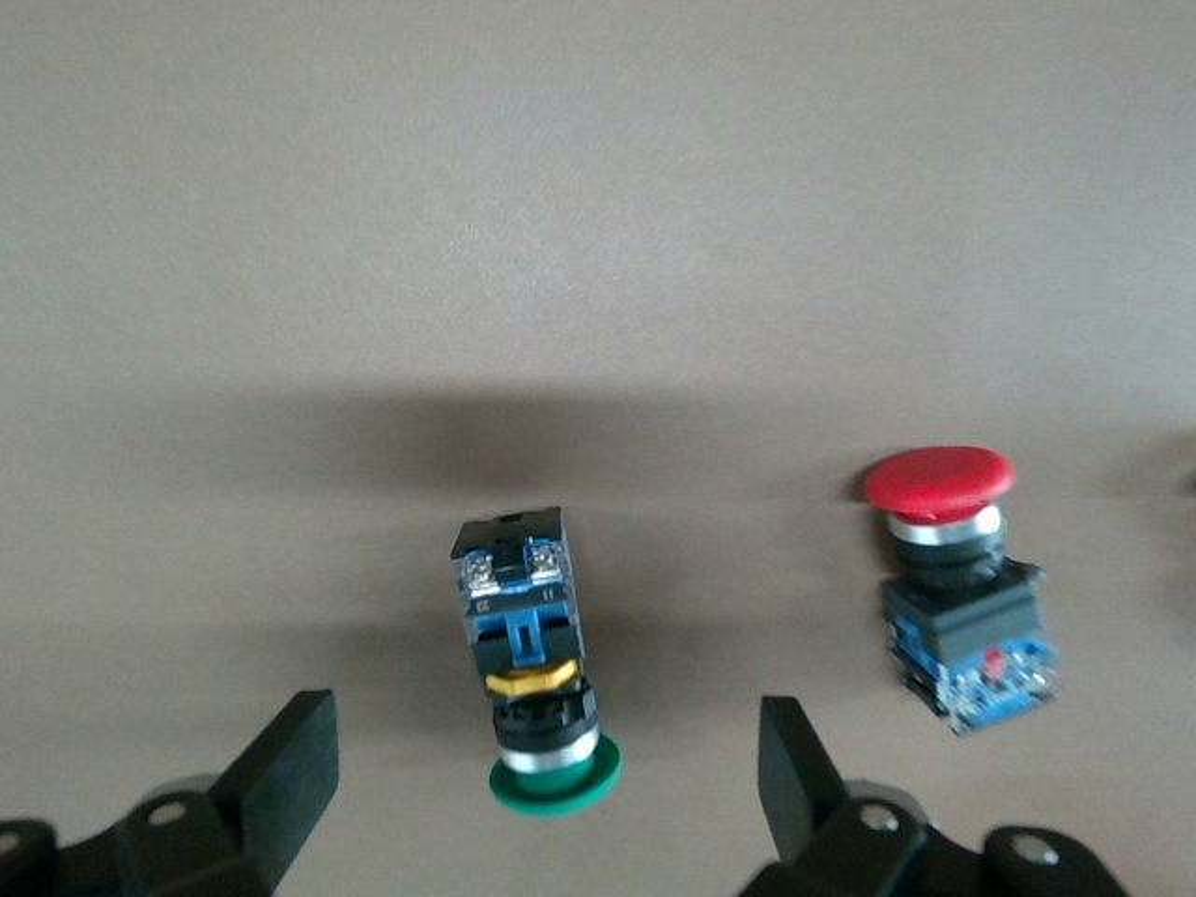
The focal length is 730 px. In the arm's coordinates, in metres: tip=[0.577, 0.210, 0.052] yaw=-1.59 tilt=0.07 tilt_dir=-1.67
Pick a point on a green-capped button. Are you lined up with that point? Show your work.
Green-capped button: pixel (533, 666)
Going straight down, the gripper lands at: (553, 676)
Offset right in the image ≈ -0.005 m
Offset up in the image ≈ 0.002 m
Image right, in the arm's axes = (cos(yaw), sin(yaw)) = (cos(-1.59), sin(-1.59)) = (-0.019, -1.000)
Image up, in the arm's axes = (-sin(yaw), cos(yaw)) = (1.000, -0.019)
Move = offset right · image right + offset up · image up = -0.005 · (-0.019, -1.000) + 0.002 · (1.000, -0.019) = (0.002, 0.005) m
Goal = tip + move = (0.577, 0.210) + (0.002, 0.005) = (0.579, 0.215) m
Length of the move = √(0.002² + 0.005²) = 0.005 m
Lined up (within 0.02 m)? 0.005 < 0.02, so yes
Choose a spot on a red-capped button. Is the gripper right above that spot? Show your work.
Red-capped button: pixel (953, 589)
Going straight down, the gripper lands at: (553, 676)
Offset right in the image ≈ 0.116 m
Offset up in the image ≈ 0.012 m
Image right, in the arm's axes = (cos(yaw), sin(yaw)) = (cos(-1.59), sin(-1.59)) = (-0.019, -1.000)
Image up, in the arm's axes = (-sin(yaw), cos(yaw)) = (1.000, -0.019)
Move = offset right · image right + offset up · image up = 0.116 · (-0.019, -1.000) + 0.012 · (1.000, -0.019) = (0.010, -0.116) m
Goal = tip + move = (0.577, 0.210) + (0.010, -0.116) = (0.587, 0.094) m
Length of the move = √(0.010² + (-0.116)²) = 0.116 m
Lined up (within 0.02 m)? 0.116 ≥ 0.02, so no
